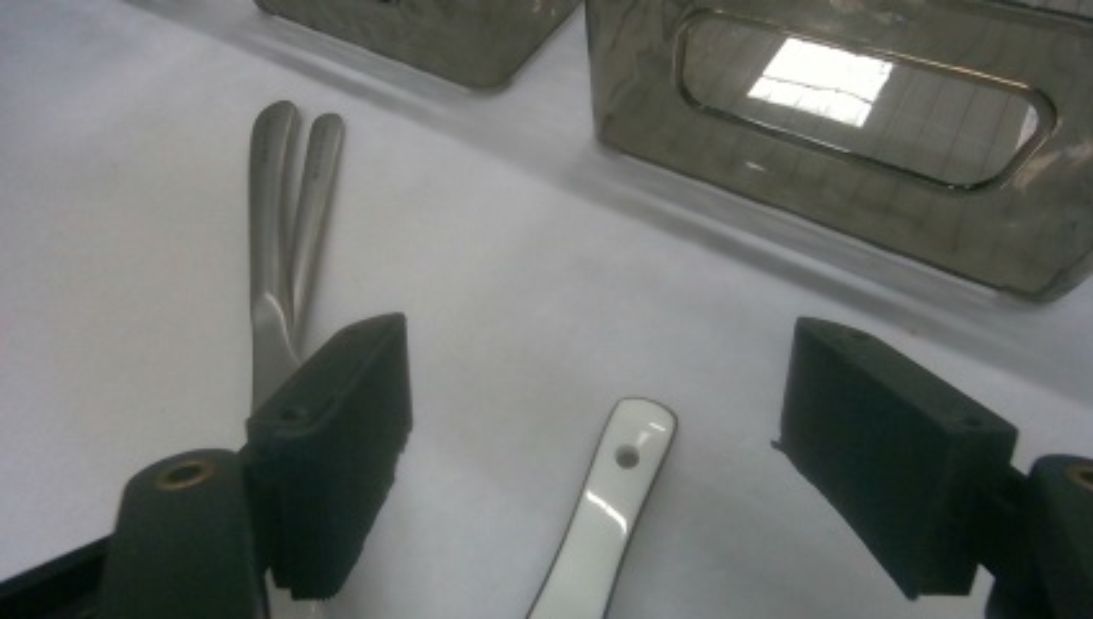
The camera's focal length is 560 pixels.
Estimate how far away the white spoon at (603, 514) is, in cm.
14.0
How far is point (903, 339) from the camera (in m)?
0.157
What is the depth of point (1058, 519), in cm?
5.6
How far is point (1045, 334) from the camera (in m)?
0.153
